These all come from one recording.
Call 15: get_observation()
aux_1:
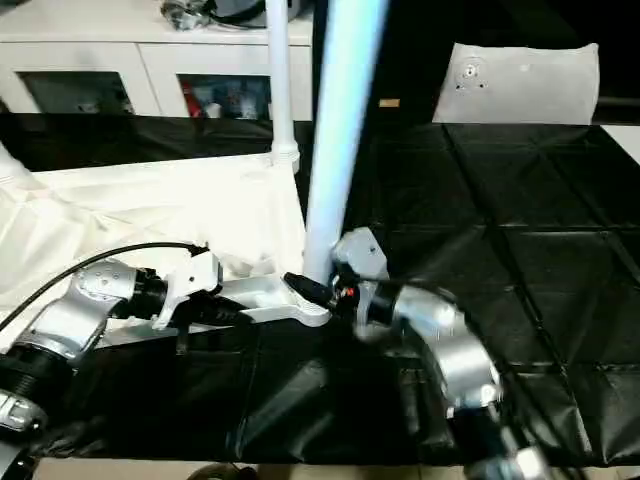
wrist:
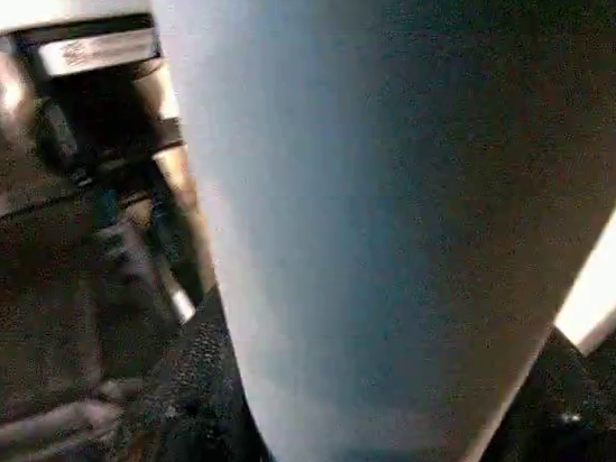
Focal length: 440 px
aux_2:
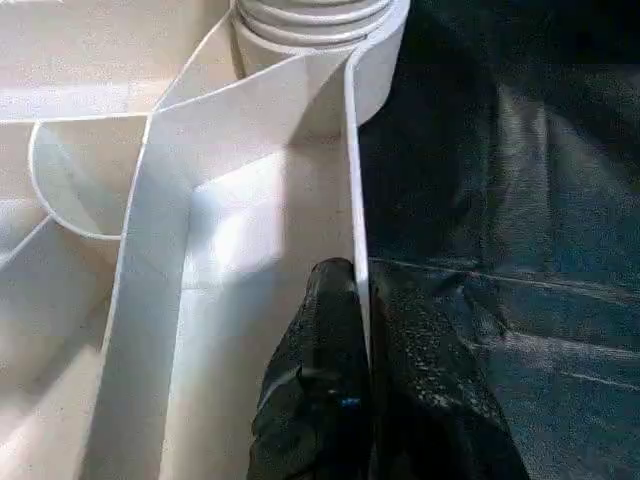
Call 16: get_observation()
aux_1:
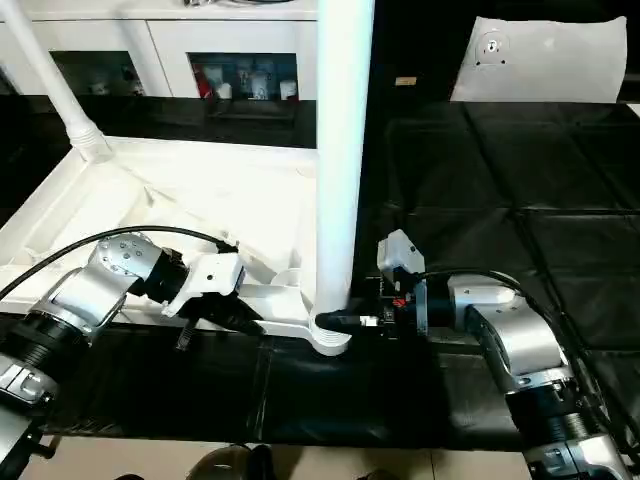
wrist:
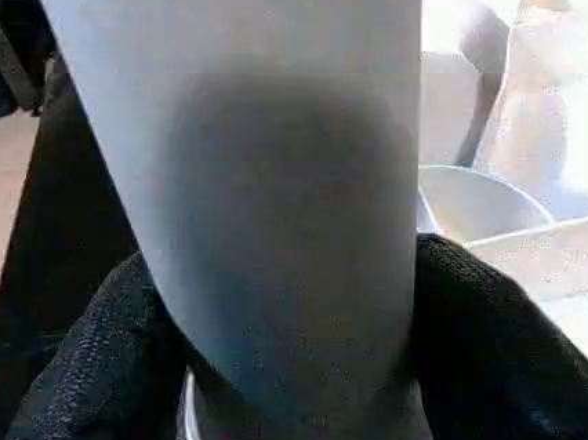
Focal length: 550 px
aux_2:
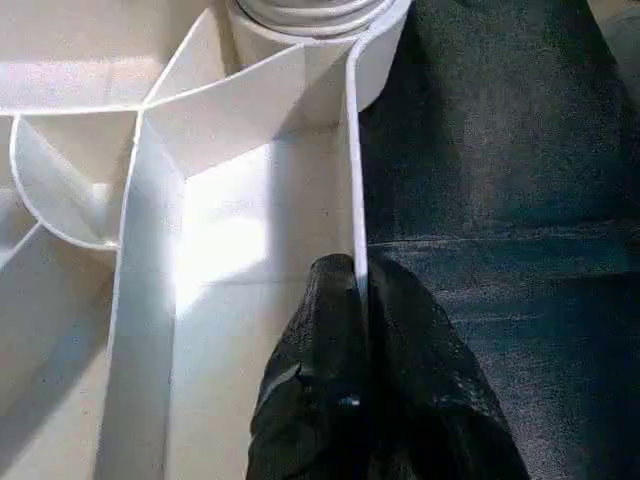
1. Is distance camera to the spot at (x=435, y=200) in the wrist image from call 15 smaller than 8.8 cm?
Yep
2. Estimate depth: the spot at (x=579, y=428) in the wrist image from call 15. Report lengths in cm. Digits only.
6.5
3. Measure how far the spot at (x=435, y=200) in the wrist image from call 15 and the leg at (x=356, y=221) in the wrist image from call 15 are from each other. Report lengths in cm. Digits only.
0.8
